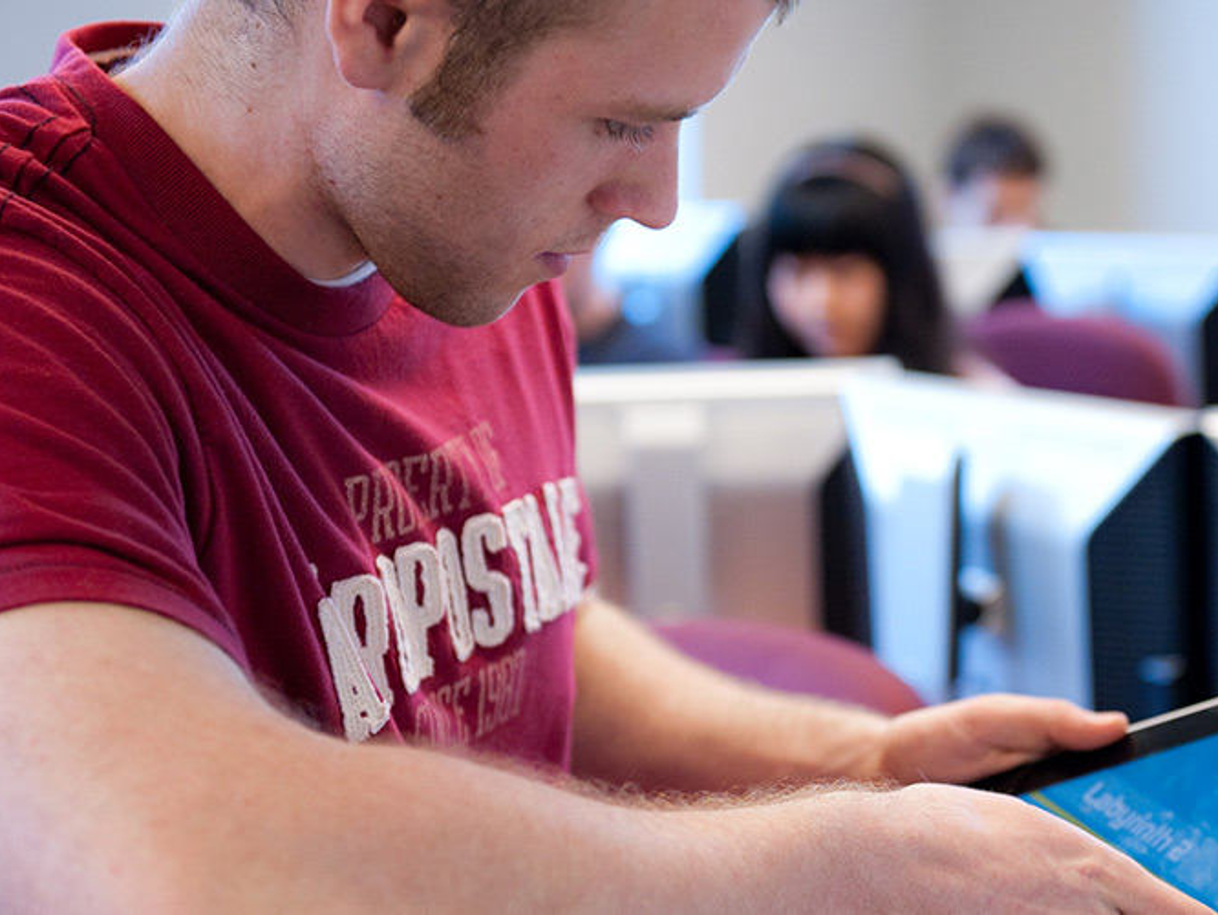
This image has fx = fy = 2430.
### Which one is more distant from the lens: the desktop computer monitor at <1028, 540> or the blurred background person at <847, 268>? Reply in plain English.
Comparing the desktop computer monitor at <1028, 540> with the blurred background person at <847, 268>, the object at greater depth is the blurred background person.

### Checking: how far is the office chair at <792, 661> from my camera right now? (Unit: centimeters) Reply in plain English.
Measured from the camera, the office chair at <792, 661> is 174.4 cm away.

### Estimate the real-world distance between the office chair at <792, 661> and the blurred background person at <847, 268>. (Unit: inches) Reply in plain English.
Between the office chair at <792, 661> and the blurred background person at <847, 268>, the distance is 46.4 in.

